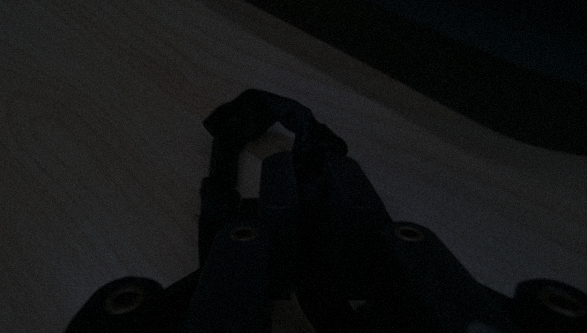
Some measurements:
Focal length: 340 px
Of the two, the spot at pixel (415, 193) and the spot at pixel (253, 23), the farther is the spot at pixel (253, 23).
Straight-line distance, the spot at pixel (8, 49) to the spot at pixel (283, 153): 16.5 cm.
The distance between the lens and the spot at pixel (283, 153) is 10.3 cm.
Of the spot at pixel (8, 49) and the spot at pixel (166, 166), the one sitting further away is the spot at pixel (8, 49).
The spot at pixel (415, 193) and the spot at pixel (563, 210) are 4.6 cm apart.
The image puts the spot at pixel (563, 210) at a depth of 11.1 cm.
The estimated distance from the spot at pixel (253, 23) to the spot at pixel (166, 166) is 8.2 cm.
